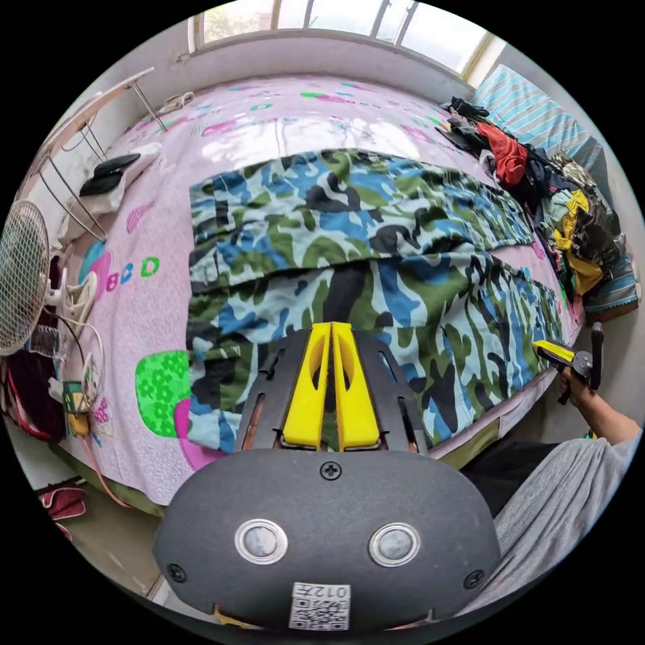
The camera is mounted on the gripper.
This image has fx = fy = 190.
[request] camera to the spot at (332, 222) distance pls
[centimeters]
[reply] About 27.3 cm
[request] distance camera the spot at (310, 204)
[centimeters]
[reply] About 27.0 cm
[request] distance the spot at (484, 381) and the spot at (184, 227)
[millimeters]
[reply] About 622 mm
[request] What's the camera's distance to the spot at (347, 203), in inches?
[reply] About 11.4 in
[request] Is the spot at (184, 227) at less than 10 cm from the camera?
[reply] No
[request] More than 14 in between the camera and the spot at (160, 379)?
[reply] No
